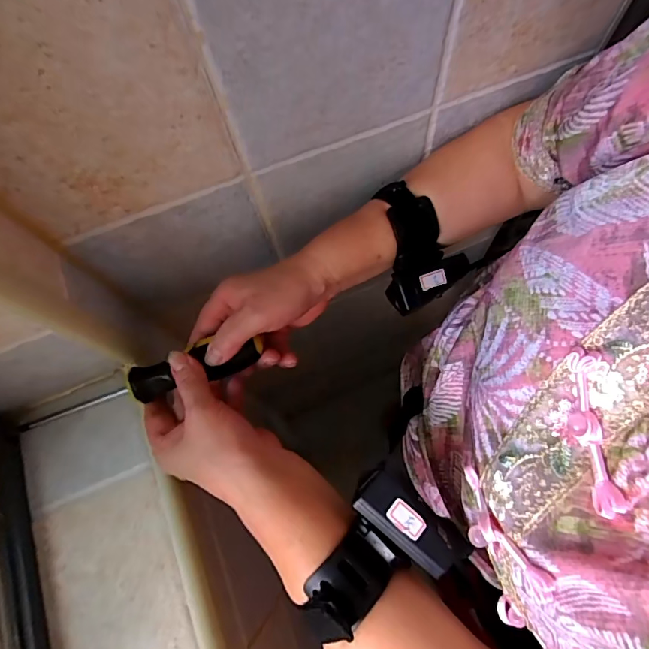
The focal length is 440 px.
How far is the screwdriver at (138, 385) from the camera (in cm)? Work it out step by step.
Opposite edges: (19, 428), (263, 349)
Real size across the line of sight: about 19.5 cm
Size in pixels = sqrt((263 - 19)^2 + (428 - 349)^2) = 256 px
Depth = focal length * real size / size in pixels = 440 * 19.5 / 256 = 33.5 cm
